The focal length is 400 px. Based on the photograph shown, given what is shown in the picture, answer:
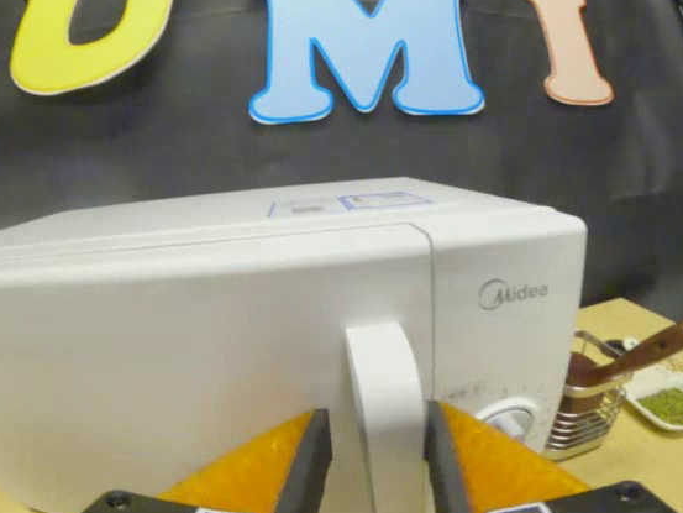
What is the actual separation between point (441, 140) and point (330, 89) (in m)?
0.19

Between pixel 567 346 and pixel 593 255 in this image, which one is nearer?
pixel 567 346

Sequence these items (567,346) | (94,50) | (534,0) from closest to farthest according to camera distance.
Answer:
(567,346) → (94,50) → (534,0)

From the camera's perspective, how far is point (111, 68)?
453 mm

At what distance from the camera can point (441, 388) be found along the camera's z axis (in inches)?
6.31

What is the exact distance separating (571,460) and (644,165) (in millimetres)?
652

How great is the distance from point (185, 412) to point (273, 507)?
0.266 feet

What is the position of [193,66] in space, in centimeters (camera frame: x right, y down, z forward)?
(-22.0, -30.6, 48.0)

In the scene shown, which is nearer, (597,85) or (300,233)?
(300,233)

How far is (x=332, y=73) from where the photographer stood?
0.52m

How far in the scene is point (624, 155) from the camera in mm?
591

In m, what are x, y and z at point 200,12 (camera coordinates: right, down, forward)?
(-0.223, -0.411, 0.463)

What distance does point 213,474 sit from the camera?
98 millimetres

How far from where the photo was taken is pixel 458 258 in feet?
0.47

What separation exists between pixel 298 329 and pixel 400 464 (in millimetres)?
70

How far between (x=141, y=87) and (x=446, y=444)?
1.960 feet

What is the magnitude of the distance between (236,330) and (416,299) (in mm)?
68

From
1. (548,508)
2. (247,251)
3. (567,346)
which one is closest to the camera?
(548,508)

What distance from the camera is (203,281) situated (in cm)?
13.4

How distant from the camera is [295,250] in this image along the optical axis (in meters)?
0.14

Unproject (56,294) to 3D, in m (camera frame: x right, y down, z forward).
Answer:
(-0.114, 0.019, 0.127)

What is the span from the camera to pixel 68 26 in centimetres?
42.6

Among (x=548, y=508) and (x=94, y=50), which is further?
(x=94, y=50)
